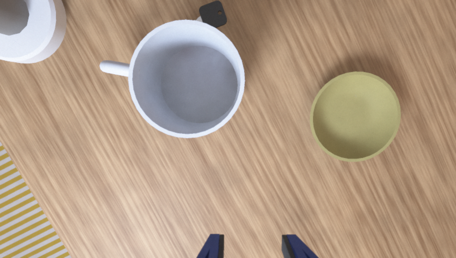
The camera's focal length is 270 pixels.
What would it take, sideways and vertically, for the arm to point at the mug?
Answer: Left by 2.3 inches, up by 3.2 inches
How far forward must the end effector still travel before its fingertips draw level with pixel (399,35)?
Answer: Roughly 7.0 inches
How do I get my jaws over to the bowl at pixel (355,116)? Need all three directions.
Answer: Right by 4.8 inches, up by 1.6 inches, forward by 6.9 inches
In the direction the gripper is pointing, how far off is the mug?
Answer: Roughly 6.9 inches
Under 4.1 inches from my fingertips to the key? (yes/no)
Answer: No
